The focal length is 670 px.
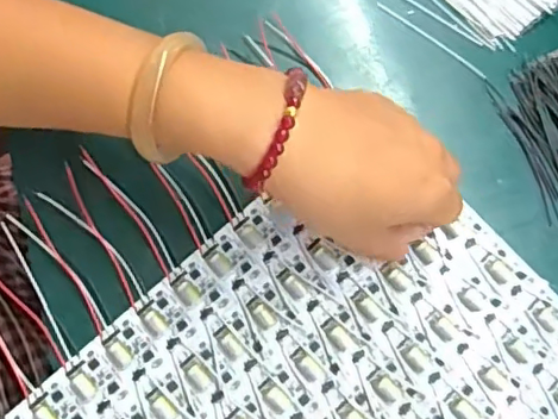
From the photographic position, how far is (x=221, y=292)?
364 millimetres

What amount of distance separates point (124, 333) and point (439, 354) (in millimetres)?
167

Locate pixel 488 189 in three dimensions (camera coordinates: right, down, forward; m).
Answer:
(0.122, -0.012, 0.392)

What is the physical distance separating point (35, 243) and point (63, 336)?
5.1 cm

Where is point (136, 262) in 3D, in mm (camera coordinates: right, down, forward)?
(-77, 28, 363)

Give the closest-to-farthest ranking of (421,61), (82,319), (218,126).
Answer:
(218,126) < (82,319) < (421,61)

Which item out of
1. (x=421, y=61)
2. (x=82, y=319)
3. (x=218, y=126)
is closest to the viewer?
(x=218, y=126)

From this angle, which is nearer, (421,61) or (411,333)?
(411,333)

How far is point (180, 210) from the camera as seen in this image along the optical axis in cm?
37.2

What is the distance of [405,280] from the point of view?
373mm

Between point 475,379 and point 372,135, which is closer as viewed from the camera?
point 372,135

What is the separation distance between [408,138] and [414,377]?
0.434 feet

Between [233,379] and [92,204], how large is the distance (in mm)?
120

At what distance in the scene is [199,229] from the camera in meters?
0.37

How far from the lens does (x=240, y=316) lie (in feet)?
1.19

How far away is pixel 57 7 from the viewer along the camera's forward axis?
0.30 metres

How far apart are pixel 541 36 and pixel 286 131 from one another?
8.87 inches

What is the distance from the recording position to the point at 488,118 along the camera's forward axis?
1.317ft

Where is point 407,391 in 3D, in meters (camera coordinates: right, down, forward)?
(0.067, 0.093, 0.361)

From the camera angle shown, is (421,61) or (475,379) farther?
(421,61)

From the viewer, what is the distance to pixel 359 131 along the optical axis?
292mm

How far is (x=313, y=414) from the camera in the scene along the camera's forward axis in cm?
35.5

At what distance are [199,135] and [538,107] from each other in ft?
0.76
